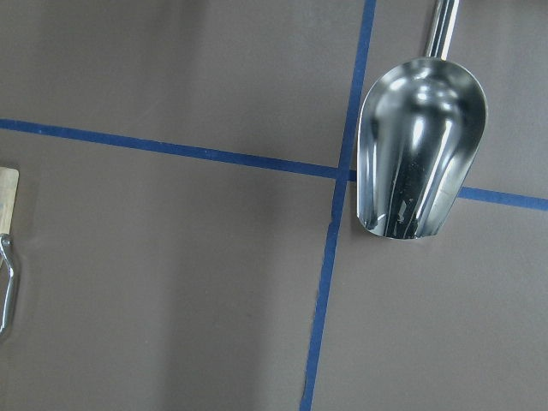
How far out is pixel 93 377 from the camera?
36.5 centimetres

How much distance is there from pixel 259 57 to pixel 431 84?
153 mm

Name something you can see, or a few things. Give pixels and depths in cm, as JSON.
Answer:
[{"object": "metal scoop", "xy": [419, 153], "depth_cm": 32.3}]

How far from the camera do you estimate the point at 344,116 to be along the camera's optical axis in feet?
1.171

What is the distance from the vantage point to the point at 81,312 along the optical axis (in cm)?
36.8

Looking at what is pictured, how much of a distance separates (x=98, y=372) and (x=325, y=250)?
0.779 ft

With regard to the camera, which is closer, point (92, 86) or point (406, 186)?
point (406, 186)

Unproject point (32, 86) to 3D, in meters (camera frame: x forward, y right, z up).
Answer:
(0.379, -0.233, 0.114)

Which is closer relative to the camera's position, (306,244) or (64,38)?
(306,244)

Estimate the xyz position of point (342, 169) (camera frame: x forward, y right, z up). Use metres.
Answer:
(0.356, 0.060, 0.031)

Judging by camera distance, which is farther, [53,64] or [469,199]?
[53,64]

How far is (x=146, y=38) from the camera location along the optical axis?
1.222ft

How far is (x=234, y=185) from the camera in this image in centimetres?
36.2

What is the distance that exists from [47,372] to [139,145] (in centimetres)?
22.8

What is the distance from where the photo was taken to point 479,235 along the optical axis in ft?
1.131

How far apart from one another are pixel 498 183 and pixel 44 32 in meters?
0.444

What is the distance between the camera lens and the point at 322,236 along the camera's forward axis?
35.5 cm

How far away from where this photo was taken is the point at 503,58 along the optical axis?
348mm
